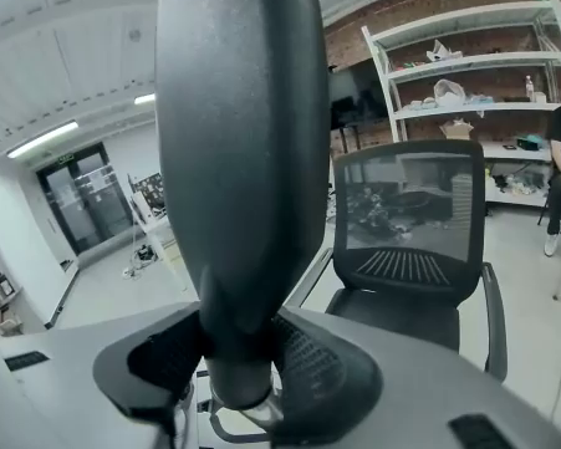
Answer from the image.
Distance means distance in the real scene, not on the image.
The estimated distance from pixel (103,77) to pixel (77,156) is 2.87 m.
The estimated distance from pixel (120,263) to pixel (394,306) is 4.34 m.
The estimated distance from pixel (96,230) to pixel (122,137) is 2.67 m.
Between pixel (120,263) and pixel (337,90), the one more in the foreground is pixel (337,90).
